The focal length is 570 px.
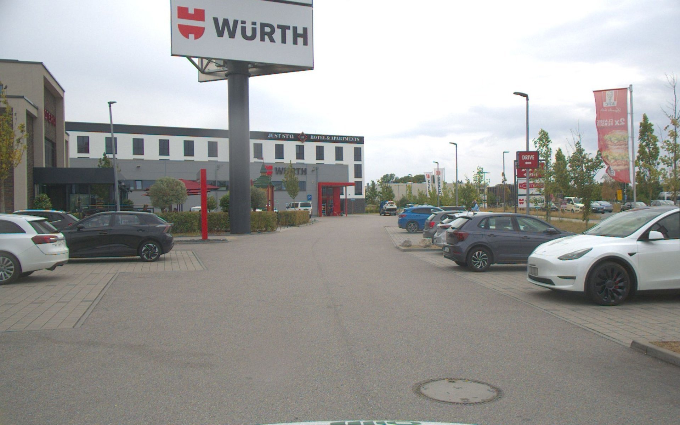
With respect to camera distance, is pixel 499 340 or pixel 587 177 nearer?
pixel 499 340

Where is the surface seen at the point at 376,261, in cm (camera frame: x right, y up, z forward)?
(94, -152, 1735)

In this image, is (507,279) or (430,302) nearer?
(430,302)

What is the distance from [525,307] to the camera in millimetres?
9185

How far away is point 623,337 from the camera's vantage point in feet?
23.0

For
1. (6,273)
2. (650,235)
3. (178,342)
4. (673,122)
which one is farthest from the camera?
(673,122)

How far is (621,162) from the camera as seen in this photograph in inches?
973

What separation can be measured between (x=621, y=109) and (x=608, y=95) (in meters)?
0.79

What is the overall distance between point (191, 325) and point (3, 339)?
86.4 inches

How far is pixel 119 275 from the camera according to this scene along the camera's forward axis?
1418 centimetres

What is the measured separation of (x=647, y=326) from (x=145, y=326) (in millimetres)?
6792

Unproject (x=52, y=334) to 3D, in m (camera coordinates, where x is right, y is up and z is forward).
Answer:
(-3.73, -1.52, 7.27)

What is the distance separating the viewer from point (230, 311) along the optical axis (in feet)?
29.2

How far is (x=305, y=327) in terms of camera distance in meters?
7.58

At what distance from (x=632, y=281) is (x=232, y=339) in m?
6.62

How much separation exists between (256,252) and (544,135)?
19931 millimetres

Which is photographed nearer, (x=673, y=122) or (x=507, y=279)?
(x=507, y=279)

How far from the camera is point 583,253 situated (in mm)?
9538

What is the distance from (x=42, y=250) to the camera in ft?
41.2

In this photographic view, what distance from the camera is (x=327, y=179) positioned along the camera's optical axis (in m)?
76.8

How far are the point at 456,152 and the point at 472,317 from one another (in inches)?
1468

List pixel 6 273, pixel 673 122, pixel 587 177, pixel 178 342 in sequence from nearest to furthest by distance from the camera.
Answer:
pixel 178 342 < pixel 6 273 < pixel 673 122 < pixel 587 177

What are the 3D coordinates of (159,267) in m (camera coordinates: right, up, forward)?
(-5.25, -1.57, 16.11)
